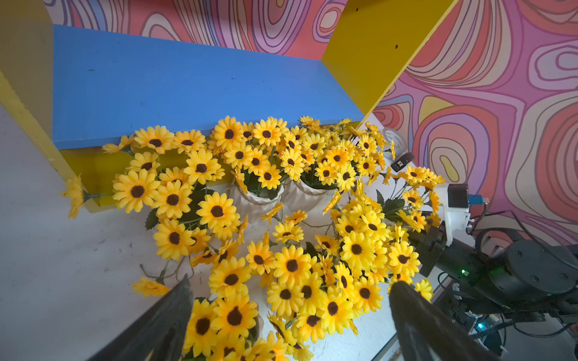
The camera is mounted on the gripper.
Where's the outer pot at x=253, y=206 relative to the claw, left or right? Should be left.
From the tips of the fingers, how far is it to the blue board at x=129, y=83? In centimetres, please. I'd put it at 31.6 centimetres.
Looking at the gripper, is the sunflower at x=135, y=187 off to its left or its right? Going by the photo, left.
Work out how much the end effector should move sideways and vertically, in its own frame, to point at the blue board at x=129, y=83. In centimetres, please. The gripper should go 21.0 centimetres left and 7.2 centimetres up.
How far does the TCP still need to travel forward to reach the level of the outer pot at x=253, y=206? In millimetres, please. 210 millimetres or so.
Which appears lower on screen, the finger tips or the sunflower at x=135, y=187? The finger tips are lower in the photo.
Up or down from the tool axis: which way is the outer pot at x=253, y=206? In the end effector's frame, the vertical direction toward the outer pot at x=253, y=206 is down.
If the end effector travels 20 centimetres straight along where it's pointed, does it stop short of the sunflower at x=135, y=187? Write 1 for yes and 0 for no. 0
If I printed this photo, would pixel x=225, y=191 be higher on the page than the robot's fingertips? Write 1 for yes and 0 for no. 1.
